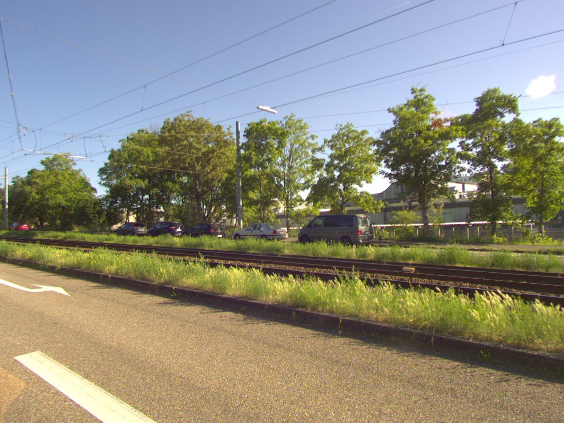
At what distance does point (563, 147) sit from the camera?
23256mm

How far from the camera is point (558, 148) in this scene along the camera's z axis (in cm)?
2346

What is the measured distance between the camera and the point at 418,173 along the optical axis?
26450 mm

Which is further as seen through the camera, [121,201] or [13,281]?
[121,201]

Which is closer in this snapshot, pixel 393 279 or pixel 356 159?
pixel 393 279

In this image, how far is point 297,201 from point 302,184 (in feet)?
12.8

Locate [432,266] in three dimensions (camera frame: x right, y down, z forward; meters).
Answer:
(4.61, 1.64, 11.79)

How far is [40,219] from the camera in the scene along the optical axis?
70.2m

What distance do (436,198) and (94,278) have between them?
21599 millimetres

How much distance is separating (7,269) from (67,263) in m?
2.63

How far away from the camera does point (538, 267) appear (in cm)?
1044

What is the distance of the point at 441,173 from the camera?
78.0 feet

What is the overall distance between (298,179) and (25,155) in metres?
24.5

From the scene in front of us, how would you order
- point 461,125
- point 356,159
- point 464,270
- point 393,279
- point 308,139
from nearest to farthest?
point 393,279, point 464,270, point 461,125, point 356,159, point 308,139

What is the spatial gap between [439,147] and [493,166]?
4.93 metres

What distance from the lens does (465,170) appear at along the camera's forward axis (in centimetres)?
2495

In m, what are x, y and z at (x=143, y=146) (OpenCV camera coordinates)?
(-17.75, -8.06, 47.57)

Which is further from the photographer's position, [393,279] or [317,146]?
[317,146]

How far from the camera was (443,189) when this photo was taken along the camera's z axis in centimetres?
2286

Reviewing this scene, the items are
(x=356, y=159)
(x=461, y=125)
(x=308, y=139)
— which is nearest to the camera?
(x=461, y=125)

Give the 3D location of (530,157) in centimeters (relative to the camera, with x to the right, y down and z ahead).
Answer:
(1631, -344, 2551)

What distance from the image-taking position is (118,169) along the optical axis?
169ft

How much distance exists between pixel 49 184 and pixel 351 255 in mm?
61024
